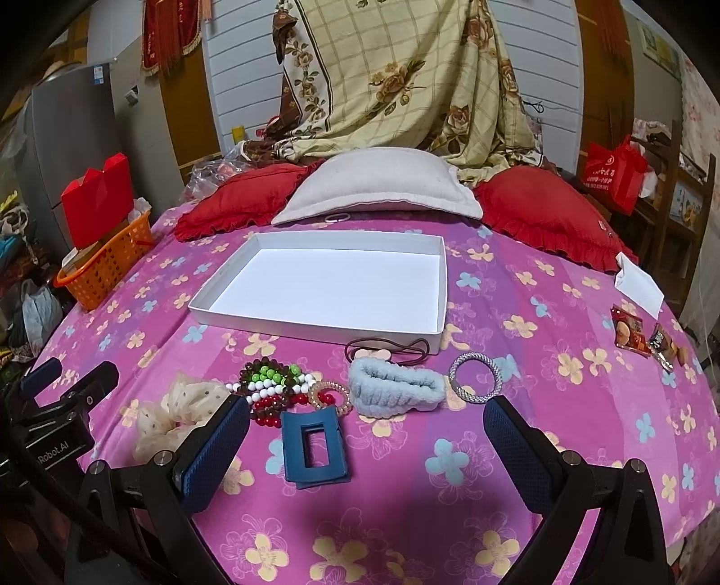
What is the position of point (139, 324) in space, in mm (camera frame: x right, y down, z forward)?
(-391, 8, 372)

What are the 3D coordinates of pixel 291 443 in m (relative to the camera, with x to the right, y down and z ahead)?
(-0.057, 0.099, 0.203)

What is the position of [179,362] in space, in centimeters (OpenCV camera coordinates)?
(-24.1, 5.6, 30.6)

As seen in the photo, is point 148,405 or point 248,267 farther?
point 248,267

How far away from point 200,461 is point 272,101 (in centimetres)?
140.9

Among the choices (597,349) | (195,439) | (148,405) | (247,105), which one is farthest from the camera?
(247,105)

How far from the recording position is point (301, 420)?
0.722 feet

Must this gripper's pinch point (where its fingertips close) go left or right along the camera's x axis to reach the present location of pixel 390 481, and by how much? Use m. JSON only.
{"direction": "right", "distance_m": 0.022}

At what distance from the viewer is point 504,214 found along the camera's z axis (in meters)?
0.478

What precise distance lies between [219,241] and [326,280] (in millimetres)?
340

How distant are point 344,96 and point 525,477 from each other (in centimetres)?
118.8

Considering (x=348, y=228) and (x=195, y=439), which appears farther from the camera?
(x=348, y=228)

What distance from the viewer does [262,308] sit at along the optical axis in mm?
363

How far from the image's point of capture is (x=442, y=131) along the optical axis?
813 millimetres

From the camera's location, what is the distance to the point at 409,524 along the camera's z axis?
0.168m

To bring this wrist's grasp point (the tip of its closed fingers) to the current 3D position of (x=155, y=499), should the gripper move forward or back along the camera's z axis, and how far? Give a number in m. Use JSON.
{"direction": "back", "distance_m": 0.084}

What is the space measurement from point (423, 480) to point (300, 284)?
304 mm

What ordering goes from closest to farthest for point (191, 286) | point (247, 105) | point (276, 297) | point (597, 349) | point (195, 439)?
point (195, 439) → point (597, 349) → point (276, 297) → point (191, 286) → point (247, 105)

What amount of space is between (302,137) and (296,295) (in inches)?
33.38

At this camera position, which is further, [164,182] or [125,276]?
[164,182]

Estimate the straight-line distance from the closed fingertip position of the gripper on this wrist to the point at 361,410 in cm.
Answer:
11.0

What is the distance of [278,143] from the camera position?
0.899m

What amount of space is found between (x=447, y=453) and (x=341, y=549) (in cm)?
11.9

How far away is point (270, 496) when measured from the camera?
0.628ft

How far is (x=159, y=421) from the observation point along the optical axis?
0.214 m

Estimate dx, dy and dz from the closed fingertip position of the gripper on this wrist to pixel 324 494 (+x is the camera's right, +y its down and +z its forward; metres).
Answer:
(-0.032, 0.105, 0.063)

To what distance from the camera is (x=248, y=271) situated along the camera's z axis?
43.9cm
